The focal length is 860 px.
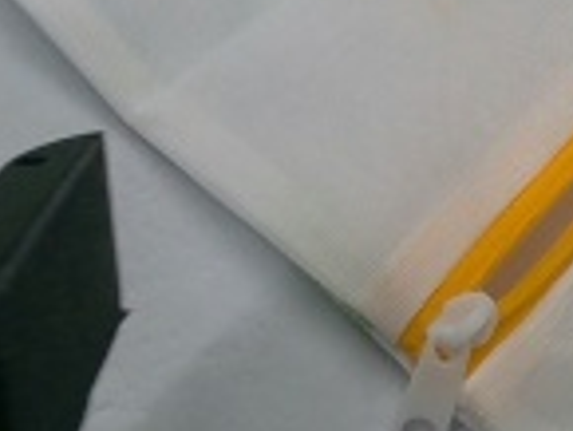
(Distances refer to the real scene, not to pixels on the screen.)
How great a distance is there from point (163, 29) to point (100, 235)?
77 millimetres

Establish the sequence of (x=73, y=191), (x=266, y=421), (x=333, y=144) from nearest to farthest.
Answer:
(x=73, y=191), (x=266, y=421), (x=333, y=144)

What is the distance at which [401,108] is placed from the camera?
15.9 centimetres

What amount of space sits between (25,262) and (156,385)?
0.064 m

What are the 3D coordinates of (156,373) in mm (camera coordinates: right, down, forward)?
(-21, 26, 140)

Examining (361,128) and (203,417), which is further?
(361,128)

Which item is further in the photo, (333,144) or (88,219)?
(333,144)

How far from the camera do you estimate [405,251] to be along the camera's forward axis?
0.147 meters

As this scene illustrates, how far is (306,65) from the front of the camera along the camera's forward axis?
6.42 inches

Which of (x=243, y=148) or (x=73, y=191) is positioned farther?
(x=243, y=148)

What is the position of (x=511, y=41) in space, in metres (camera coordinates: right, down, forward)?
(0.043, -0.033, 0.165)

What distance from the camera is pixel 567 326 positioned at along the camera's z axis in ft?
0.467

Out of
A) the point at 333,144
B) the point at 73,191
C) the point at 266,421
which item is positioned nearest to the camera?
the point at 73,191

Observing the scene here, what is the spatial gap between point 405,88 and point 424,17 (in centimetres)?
1.7

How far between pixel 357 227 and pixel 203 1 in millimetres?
56

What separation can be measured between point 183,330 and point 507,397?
0.054 m

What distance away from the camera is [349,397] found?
137mm

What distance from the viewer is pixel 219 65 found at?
0.164 meters

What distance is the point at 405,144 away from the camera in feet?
0.511

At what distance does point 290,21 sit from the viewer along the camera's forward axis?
0.167m

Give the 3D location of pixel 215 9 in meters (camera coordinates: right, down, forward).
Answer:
(-0.014, -0.040, 0.168)

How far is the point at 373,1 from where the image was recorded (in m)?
0.169

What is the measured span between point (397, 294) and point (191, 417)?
3.9 centimetres
